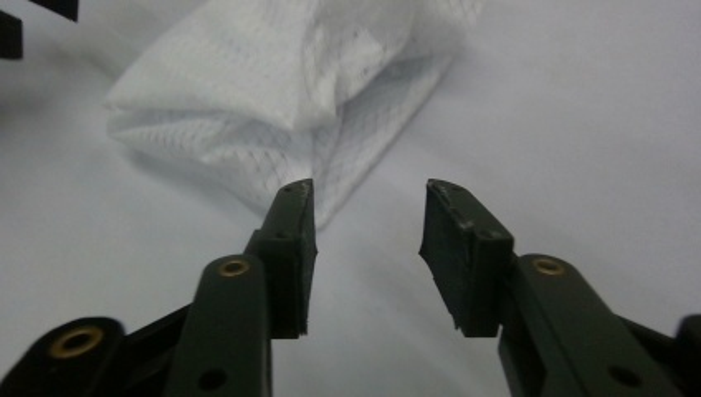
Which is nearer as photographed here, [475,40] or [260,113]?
[260,113]

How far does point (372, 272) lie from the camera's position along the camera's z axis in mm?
150

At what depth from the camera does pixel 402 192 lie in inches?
6.55

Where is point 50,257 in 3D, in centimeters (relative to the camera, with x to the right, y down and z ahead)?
(-15.6, 3.1, 18.5)

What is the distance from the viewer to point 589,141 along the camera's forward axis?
162 millimetres

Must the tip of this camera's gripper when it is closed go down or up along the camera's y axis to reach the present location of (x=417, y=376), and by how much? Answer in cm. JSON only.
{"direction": "down", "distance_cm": 5.7}

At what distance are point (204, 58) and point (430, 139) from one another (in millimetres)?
117

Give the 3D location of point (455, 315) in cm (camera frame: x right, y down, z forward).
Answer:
(2.4, 2.7, 8.2)

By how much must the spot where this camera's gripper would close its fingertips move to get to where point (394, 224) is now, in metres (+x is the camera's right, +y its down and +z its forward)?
(0.011, 0.005, 0.047)

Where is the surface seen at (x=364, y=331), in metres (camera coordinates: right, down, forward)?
(0.006, 0.052, 0.139)

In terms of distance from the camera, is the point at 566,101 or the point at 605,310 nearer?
the point at 605,310

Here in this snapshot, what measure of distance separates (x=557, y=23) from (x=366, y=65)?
0.127 m

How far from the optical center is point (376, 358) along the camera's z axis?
5.24 inches

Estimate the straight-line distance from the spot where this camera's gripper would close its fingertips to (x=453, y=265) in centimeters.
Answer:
3.5

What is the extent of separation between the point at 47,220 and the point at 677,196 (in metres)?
0.304

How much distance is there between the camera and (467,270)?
0.075 meters

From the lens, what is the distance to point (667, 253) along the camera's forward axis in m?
0.132

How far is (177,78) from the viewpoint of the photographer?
169 mm

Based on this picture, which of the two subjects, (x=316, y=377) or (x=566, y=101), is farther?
(x=566, y=101)

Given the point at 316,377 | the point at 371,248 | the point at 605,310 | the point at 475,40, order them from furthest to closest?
the point at 475,40
the point at 371,248
the point at 316,377
the point at 605,310

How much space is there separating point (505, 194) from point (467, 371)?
7.5 centimetres

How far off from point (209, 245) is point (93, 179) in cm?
9.5

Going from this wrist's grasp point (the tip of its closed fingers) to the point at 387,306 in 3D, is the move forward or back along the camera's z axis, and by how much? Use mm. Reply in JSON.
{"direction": "forward", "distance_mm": 29}

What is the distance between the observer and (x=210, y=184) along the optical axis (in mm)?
189

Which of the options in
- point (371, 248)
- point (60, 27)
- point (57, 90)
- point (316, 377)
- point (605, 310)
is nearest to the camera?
point (605, 310)

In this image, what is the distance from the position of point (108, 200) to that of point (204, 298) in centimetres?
17.3

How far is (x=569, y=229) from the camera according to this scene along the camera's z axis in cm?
14.4
